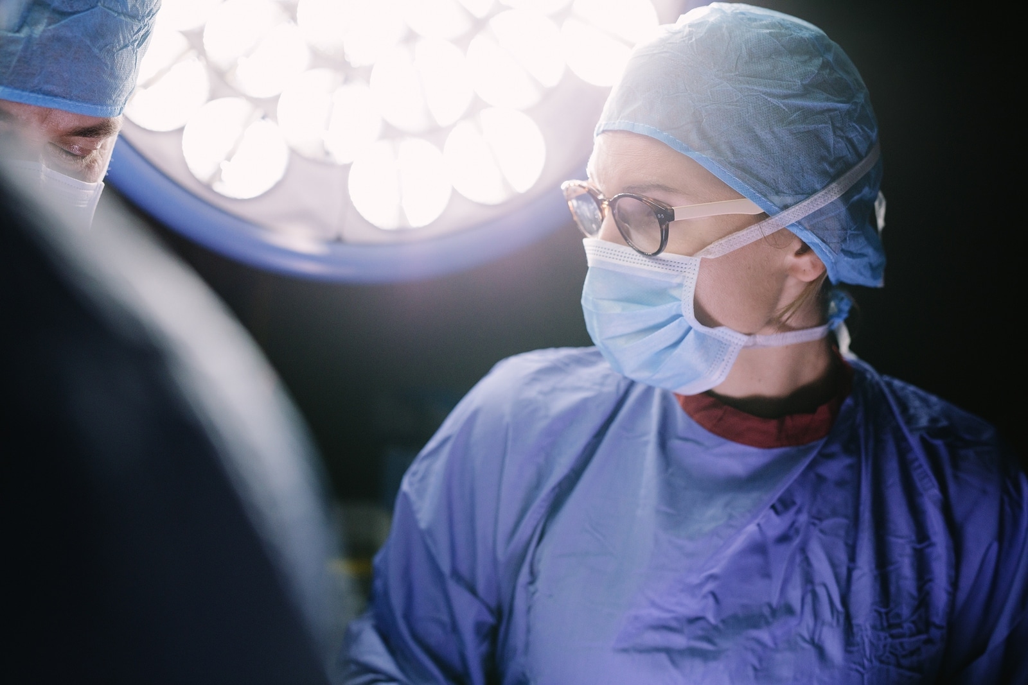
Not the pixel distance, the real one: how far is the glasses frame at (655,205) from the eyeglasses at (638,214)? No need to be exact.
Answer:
14 millimeters
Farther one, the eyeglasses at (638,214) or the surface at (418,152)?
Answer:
the surface at (418,152)
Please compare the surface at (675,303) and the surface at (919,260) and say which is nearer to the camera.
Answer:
the surface at (675,303)
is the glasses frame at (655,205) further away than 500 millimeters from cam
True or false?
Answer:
true
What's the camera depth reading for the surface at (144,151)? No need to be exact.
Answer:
717 millimeters
